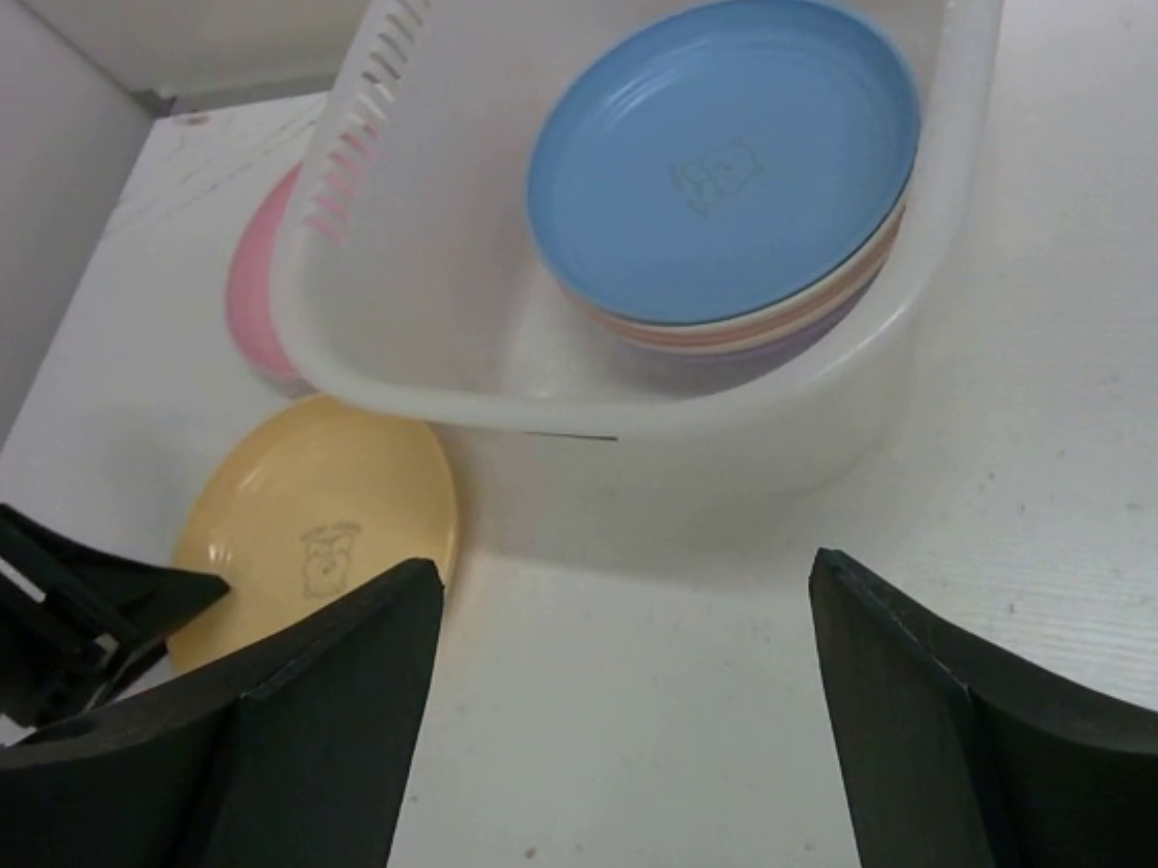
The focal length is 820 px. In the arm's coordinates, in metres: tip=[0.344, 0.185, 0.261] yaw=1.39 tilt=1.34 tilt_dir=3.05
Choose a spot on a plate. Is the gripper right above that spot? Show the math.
Plate: pixel (728, 151)
Where the gripper would land: (834, 733)
Error right in the picture: about -0.015 m
Error up in the picture: about 0.275 m
Picture right, in the arm's axes = (cos(yaw), sin(yaw)) = (cos(1.39), sin(1.39)) = (0.180, 0.984)
Picture up, in the arm's axes = (-sin(yaw), cos(yaw)) = (-0.984, 0.180)
Move = error right * picture right + error up * picture up = -0.015 * (0.180, 0.984) + 0.275 * (-0.984, 0.180) = (-0.273, 0.035) m
New position = tip + move = (0.344, 0.185) + (-0.273, 0.035) = (0.071, 0.220) m
Length of the move = sqrt((-0.273)^2 + 0.035^2) = 0.275 m
Lined up (within 0.02 m)? 0.275 >= 0.02, so no
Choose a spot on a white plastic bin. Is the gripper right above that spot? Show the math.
White plastic bin: pixel (416, 300)
Where the gripper would land: (834, 733)
Error right in the picture: about -0.175 m
Error up in the picture: about 0.209 m
Picture right, in the arm's axes = (cos(yaw), sin(yaw)) = (cos(1.39), sin(1.39)) = (0.180, 0.984)
Picture up, in the arm's axes = (-sin(yaw), cos(yaw)) = (-0.984, 0.180)
Move = error right * picture right + error up * picture up = -0.175 * (0.180, 0.984) + 0.209 * (-0.984, 0.180) = (-0.237, -0.135) m
New position = tip + move = (0.344, 0.185) + (-0.237, -0.135) = (0.107, 0.050) m
Length of the move = sqrt((-0.237)^2 + (-0.135)^2) = 0.273 m
Lined up (within 0.02 m)? 0.273 >= 0.02, so no
